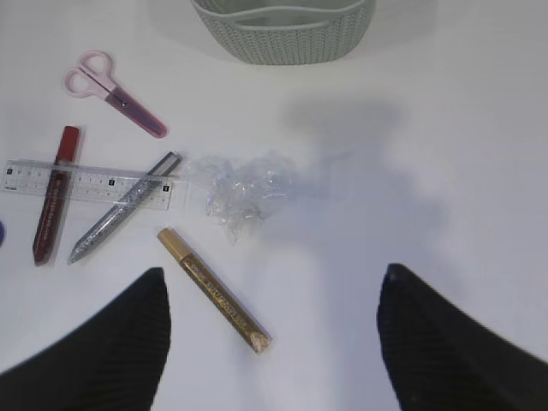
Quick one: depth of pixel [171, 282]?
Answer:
roughly 0.359 metres
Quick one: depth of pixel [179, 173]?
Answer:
roughly 0.383 metres
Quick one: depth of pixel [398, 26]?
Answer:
roughly 0.394 metres
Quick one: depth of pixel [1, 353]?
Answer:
roughly 0.361 metres
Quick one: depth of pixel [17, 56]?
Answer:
roughly 0.435 metres
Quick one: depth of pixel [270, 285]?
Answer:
roughly 0.349 metres
